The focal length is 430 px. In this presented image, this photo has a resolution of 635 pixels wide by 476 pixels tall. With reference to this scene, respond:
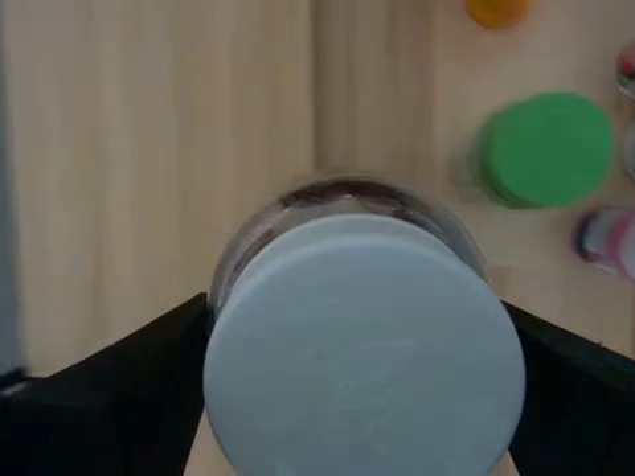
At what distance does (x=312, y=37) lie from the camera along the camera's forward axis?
227mm

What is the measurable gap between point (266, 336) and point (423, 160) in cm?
21.8

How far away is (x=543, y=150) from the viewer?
163 millimetres

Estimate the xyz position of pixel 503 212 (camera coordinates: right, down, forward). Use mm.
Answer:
(111, -15, 258)

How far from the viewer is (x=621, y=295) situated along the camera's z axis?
25.1cm

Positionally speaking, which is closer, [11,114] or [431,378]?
[431,378]

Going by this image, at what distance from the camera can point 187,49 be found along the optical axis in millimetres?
235

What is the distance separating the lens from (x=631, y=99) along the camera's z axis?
0.793 ft

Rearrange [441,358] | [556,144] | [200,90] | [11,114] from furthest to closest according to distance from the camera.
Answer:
1. [11,114]
2. [200,90]
3. [556,144]
4. [441,358]

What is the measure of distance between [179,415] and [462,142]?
231mm

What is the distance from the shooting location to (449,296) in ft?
0.22

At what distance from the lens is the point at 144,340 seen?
75mm

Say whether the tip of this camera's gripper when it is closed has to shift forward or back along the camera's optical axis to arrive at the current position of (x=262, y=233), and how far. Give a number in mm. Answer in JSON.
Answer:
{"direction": "back", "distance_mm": 20}

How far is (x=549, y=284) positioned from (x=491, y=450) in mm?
217

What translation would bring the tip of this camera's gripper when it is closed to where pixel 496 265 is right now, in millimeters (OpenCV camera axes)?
(101, -4, 152)

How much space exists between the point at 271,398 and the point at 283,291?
0.02 metres

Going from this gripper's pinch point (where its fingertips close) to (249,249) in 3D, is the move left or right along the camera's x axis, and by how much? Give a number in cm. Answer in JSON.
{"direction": "left", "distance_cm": 2.2}

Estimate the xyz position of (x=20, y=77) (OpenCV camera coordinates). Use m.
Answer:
(-0.179, -0.097, 0.254)

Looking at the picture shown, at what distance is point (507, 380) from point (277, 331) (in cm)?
3.8

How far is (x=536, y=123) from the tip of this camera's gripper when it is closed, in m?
0.11

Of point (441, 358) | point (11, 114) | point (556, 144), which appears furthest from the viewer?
point (11, 114)

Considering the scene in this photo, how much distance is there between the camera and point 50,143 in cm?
25.4

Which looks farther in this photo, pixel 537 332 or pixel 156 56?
pixel 156 56

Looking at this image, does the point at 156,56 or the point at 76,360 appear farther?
the point at 76,360

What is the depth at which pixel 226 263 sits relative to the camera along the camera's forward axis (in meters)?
0.09

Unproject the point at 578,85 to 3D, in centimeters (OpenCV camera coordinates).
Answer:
(14.9, -8.7, 24.5)

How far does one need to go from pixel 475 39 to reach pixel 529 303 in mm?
161
